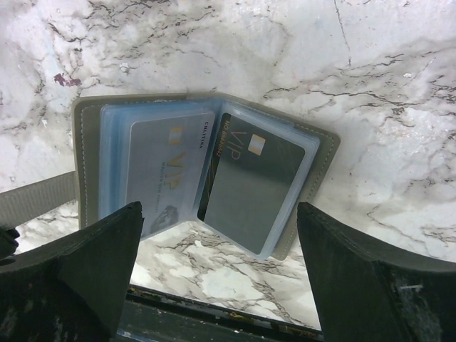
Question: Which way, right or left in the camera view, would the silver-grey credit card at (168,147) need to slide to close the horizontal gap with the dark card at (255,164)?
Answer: right

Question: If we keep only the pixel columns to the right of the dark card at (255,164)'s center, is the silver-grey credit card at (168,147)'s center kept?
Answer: no

